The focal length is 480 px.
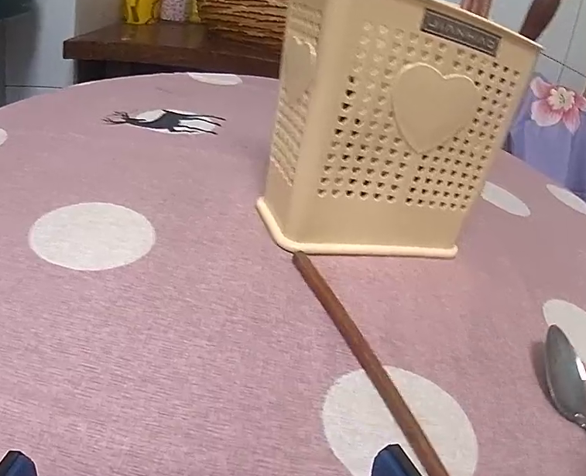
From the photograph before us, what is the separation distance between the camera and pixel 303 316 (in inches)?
8.85

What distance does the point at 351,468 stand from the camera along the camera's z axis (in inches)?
6.22

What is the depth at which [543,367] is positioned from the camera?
238 millimetres

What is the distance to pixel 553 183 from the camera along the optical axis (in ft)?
1.912

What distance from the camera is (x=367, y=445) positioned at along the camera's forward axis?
16.8 cm

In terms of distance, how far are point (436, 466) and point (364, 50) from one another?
0.183m

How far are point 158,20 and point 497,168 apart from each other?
864 mm

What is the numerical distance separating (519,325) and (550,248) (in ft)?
0.519

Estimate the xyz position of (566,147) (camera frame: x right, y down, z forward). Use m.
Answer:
(0.522, -0.191, 0.786)

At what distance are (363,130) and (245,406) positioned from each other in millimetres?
148

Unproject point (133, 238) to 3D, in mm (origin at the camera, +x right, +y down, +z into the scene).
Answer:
(-87, -1, 250)

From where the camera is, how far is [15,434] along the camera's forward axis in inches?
5.24

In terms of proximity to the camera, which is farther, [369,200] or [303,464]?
[369,200]

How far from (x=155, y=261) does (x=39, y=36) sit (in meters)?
0.838

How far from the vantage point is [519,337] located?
0.839 ft

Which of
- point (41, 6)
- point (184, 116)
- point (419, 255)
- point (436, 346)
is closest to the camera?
point (436, 346)

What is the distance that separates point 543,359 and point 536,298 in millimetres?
68

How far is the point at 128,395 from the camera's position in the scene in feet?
0.532

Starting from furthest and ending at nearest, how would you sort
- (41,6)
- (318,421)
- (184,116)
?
(41,6) > (184,116) > (318,421)

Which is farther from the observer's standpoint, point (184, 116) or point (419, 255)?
point (184, 116)

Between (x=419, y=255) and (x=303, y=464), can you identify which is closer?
(x=303, y=464)

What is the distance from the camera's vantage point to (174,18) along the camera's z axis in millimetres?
1042

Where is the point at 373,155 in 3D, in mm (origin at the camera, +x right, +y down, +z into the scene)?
(44, -45, 253)
